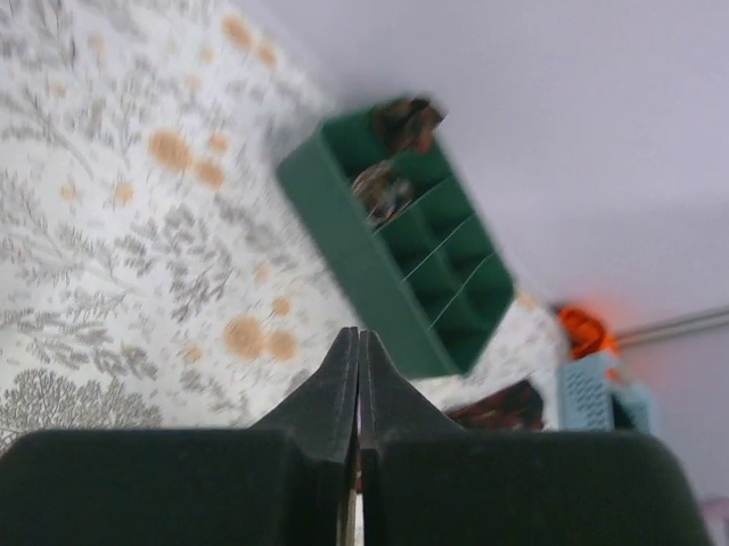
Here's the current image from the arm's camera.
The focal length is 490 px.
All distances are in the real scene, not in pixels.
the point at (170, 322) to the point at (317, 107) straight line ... 13.9 in.
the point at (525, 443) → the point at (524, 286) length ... 35.6 in.
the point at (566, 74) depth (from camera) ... 23.4 in.
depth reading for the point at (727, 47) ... 21.2 in.
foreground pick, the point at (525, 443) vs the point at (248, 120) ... The point at (525, 443).
